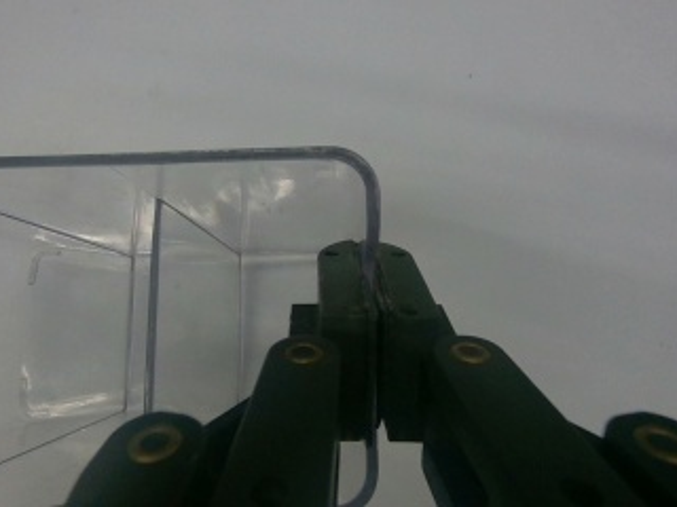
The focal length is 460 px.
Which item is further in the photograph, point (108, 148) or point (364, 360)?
point (108, 148)

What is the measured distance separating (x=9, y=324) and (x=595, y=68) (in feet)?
0.851

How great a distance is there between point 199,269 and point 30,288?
0.074m

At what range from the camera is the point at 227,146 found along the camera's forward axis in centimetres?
18.7

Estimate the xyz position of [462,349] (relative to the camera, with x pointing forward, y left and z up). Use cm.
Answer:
(7.4, -2.0, -1.5)

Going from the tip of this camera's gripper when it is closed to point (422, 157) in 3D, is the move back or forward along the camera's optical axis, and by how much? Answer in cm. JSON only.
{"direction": "forward", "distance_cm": 6.6}

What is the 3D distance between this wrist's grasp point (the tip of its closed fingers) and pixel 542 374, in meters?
0.088

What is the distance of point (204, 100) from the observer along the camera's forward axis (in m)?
0.192

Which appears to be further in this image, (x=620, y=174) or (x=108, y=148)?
(x=108, y=148)

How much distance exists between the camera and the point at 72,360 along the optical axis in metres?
0.191

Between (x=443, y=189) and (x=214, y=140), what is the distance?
9.4cm

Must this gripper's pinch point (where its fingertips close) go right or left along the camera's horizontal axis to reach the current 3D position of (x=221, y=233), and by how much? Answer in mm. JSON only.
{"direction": "left", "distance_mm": 53}

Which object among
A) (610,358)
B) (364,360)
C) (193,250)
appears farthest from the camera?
(193,250)

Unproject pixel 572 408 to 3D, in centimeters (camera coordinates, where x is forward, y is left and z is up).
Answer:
(15.7, -7.9, -5.2)

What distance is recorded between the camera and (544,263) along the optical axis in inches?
6.57

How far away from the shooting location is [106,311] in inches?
7.47

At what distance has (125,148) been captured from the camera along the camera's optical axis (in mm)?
191

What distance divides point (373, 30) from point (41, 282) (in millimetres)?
176

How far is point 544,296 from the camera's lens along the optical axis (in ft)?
0.540

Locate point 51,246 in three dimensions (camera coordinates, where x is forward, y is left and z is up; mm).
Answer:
(190, 123, 3)

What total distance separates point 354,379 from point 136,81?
177mm

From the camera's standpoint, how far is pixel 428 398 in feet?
0.251

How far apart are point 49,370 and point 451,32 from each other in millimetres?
221

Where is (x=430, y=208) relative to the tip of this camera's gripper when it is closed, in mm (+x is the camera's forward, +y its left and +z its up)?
(62, -30, 26)

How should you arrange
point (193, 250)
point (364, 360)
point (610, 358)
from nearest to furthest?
point (364, 360) < point (610, 358) < point (193, 250)

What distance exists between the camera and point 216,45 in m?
0.198

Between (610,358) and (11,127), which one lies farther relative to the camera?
(11,127)
